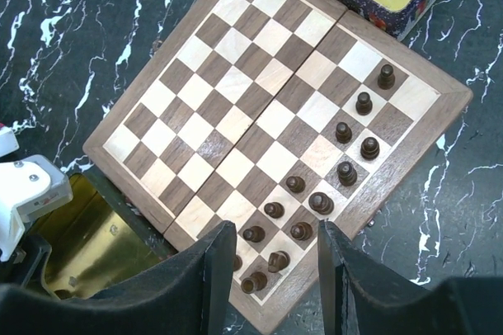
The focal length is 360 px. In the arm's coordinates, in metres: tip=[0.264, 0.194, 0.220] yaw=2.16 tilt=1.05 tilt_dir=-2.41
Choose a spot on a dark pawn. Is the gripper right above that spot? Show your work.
Dark pawn: at (347, 174)
Where the gripper would land: (334, 237)
Gap right in the image ≈ 0.019 m
Gap up in the image ≈ 0.047 m
Image right, in the arm's axes = (cos(yaw), sin(yaw)) = (cos(2.16), sin(2.16)) = (-0.556, 0.831)
Image up, in the arm's axes = (-sin(yaw), cos(yaw)) = (-0.831, -0.556)
Move = gap right × image right + gap up × image up = 0.019 × (-0.556, 0.831) + 0.047 × (-0.831, -0.556) = (-0.050, -0.010) m
Goal = tip + move = (0.264, 0.194) + (-0.050, -0.010) = (0.214, 0.184) m
Length of the move = √((-0.050)² + (-0.010)²) = 0.051 m
Lined up (within 0.02 m)? 0.051 ≥ 0.02, so no
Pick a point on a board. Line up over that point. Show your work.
Board: at (281, 145)
Where the gripper would land: (334, 237)
Gap right in the image ≈ -0.045 m
Gap up in the image ≈ 0.087 m
Image right, in the arm's axes = (cos(yaw), sin(yaw)) = (cos(2.16), sin(2.16)) = (-0.556, 0.831)
Image up, in the arm's axes = (-sin(yaw), cos(yaw)) = (-0.831, -0.556)
Move = gap right × image right + gap up × image up = -0.045 × (-0.556, 0.831) + 0.087 × (-0.831, -0.556) = (-0.047, -0.086) m
Goal = tip + move = (0.264, 0.194) + (-0.047, -0.086) = (0.217, 0.108) m
Length of the move = √((-0.047)² + (-0.086)²) = 0.098 m
Lined up before the move (within 0.02 m)? 0.098 ≥ 0.02, so no
